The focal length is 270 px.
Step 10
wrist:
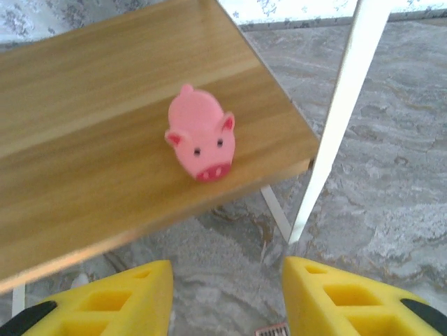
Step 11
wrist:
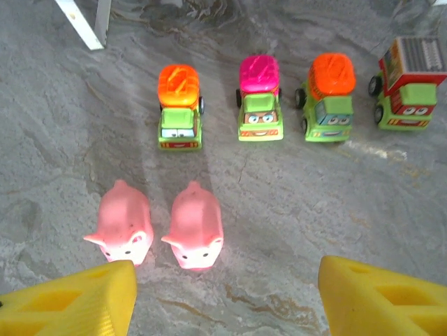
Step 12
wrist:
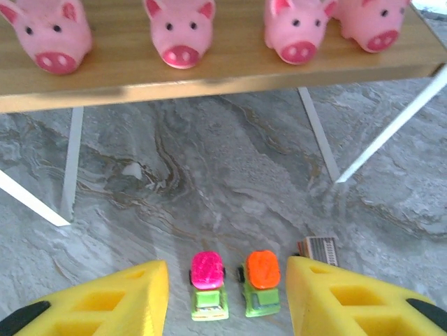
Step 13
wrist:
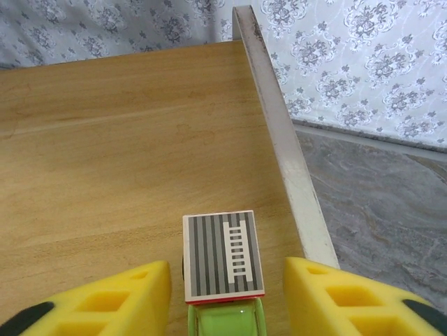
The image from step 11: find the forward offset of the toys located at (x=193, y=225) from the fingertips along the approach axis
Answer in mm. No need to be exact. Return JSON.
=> {"estimate_mm": 52}
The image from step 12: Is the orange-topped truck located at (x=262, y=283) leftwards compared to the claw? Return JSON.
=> {"estimate": false}
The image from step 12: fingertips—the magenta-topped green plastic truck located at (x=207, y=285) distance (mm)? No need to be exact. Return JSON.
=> {"estimate_mm": 131}
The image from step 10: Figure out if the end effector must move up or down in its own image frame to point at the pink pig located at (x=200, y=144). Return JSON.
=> {"estimate": "up"}
